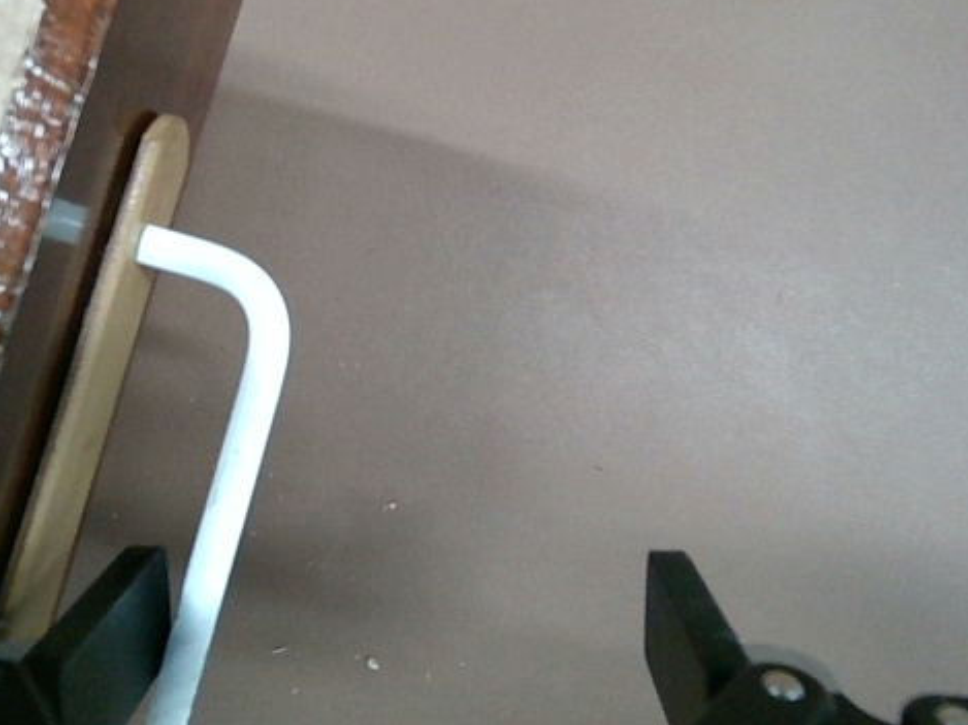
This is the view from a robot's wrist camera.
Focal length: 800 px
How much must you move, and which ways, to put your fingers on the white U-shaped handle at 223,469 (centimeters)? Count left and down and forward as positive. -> 3.1, -3.3, -2.1
